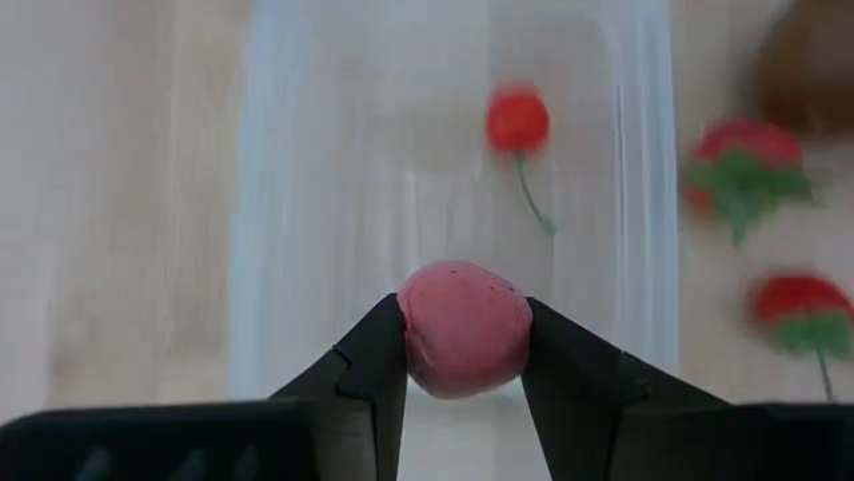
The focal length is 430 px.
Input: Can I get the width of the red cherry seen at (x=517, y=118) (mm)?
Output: 22 millimetres
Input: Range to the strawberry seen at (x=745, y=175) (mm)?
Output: 139 millimetres
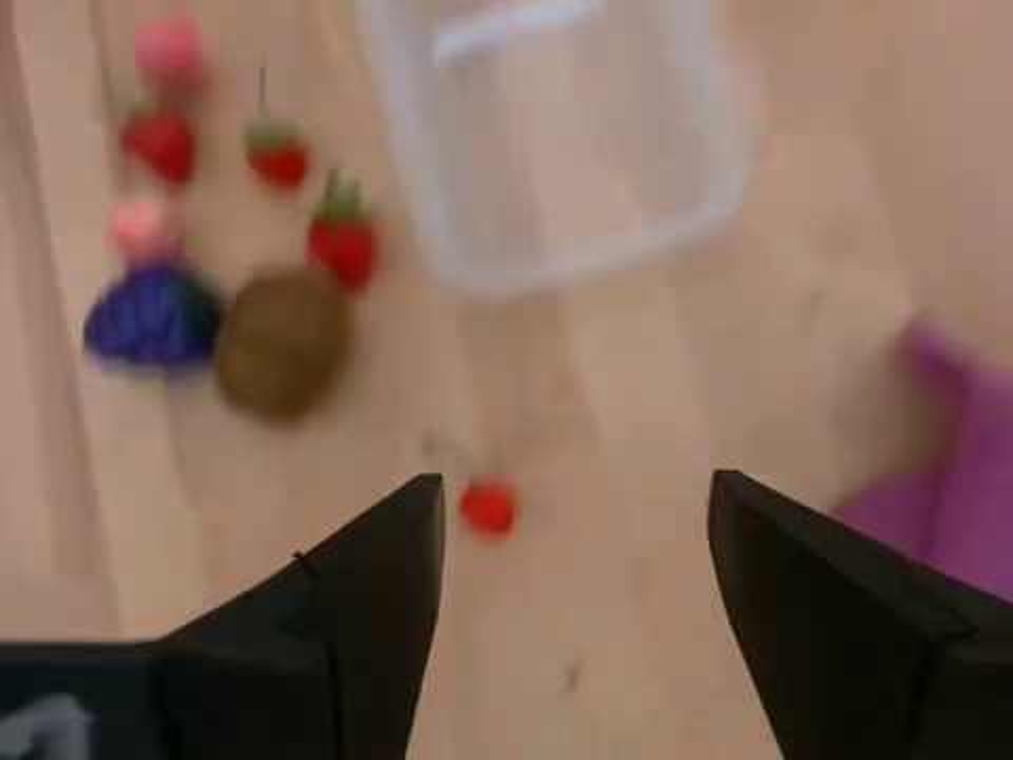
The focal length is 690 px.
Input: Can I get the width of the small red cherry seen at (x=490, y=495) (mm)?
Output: 23 millimetres
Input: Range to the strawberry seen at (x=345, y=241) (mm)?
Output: 286 millimetres
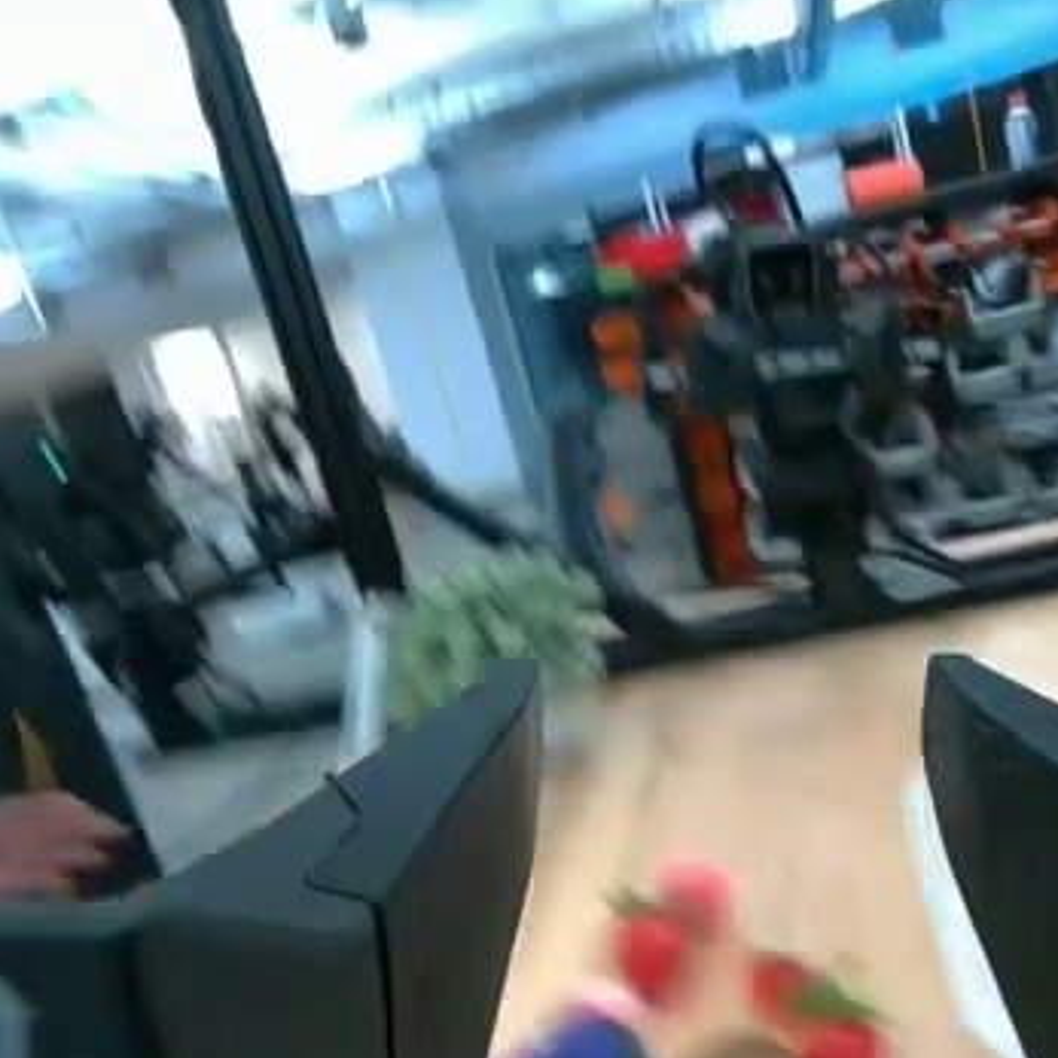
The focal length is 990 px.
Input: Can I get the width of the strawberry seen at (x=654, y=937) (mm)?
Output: 32 millimetres
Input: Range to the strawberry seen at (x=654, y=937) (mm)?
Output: 407 millimetres
